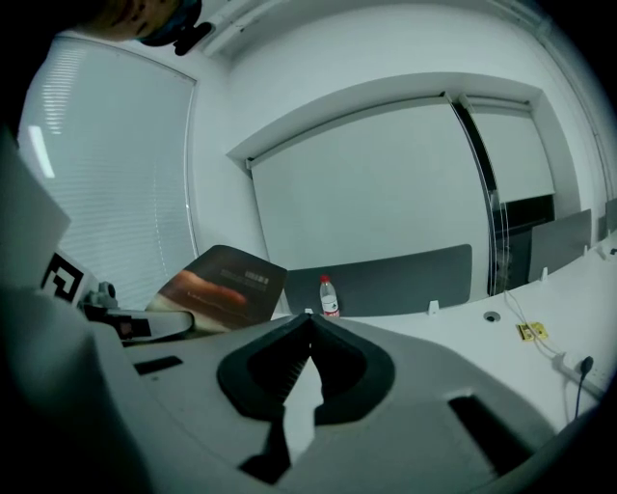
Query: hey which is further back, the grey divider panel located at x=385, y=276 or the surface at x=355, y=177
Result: That's the surface at x=355, y=177.
